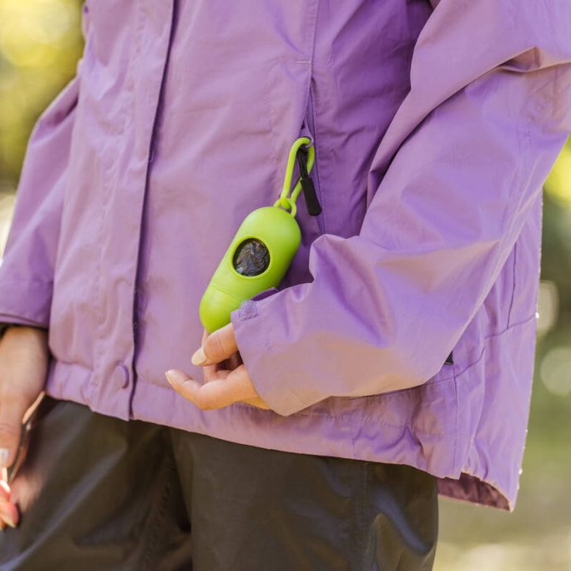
depth at the green poop bag dispenser: 94.8 cm.
point (73, 352) z-depth: 110.6 cm.
lens-to-point (153, 356) distance: 102.9 cm.
point (344, 286) vs point (103, 224) nearer: Point (344, 286).
measured distance point (73, 352) to the green poop bag dispenser located at (258, 248): 21.6 cm.
